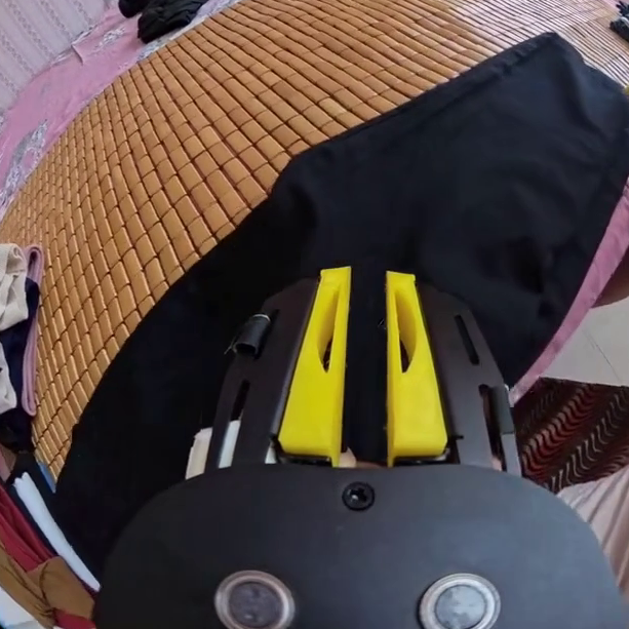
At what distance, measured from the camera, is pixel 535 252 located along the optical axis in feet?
0.683

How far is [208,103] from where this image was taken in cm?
32.9

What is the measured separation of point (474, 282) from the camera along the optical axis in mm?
218

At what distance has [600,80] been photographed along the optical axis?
20.1 centimetres

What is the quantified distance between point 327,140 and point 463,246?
0.186 meters

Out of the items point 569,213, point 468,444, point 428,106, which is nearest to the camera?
point 468,444

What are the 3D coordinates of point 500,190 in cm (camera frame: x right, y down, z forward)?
(17.8, -11.7, 22.1)

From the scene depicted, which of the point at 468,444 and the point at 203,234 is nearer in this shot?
the point at 468,444

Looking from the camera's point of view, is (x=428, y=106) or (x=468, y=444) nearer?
(x=468, y=444)

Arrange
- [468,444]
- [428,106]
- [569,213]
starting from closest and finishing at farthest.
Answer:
[468,444] < [569,213] < [428,106]

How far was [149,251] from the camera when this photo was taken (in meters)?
0.308

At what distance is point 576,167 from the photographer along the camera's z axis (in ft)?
0.670

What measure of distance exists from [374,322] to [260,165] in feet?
0.696

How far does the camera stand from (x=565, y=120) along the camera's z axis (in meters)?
0.213

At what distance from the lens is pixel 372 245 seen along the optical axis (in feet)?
0.787

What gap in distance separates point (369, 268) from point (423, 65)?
1.037 ft

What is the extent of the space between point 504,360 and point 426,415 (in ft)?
0.614

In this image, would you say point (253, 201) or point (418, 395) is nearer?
point (418, 395)

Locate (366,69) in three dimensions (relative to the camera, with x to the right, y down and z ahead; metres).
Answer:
(0.057, -0.329, 0.293)

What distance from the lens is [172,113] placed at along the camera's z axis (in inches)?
13.35

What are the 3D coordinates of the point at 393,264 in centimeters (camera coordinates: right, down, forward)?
(6.6, -4.2, 23.4)

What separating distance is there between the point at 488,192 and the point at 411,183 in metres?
0.078
